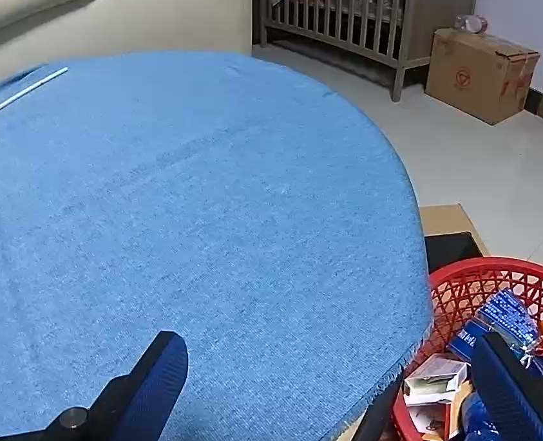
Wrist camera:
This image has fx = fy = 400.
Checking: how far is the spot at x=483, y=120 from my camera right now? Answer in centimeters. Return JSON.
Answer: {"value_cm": 176.7}
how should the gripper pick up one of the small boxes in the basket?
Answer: grip it gently by its sides so it doesn't crush
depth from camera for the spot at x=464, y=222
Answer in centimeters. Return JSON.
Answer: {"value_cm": 55.7}
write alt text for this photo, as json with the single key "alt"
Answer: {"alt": "a robot gripper over a blue cloth-covered surface, with a red basket of packets off to the side and a cardboard box in the background"}
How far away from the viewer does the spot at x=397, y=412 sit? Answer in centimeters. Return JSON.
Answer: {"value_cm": 23.3}
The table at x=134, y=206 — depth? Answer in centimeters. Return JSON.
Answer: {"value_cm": 33.2}
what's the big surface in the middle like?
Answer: it's a rounded surface covered in plain blue fabric.
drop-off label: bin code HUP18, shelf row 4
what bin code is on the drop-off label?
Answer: HUP18
